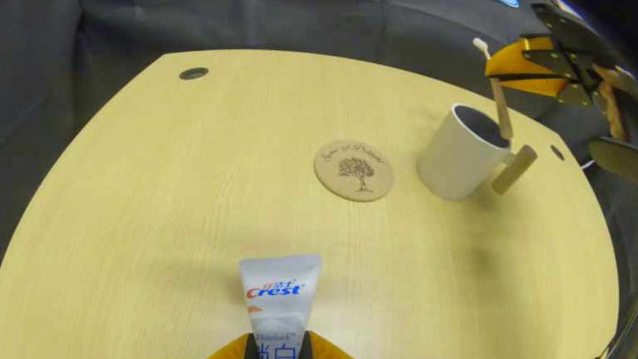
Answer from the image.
Q1. Which is farther from the spot the photo was taken from, point <373, 263> or point <250, 159>?
A1. point <250, 159>

Q2. How far are point <377, 281> and point <435, 138> from each other (metres)? Just the number.
A2. 0.195

Q3. Looking at this photo, what's the depth of point <397, 326> (metres)? Just the number.
A3. 0.201

Q4. Find the depth of point <435, 138>. [metres] Just the number.
A4. 0.294

Q5. Between point <373, 263> and point <397, 326>, how far is it (metres)? Just the number.
A5. 0.073

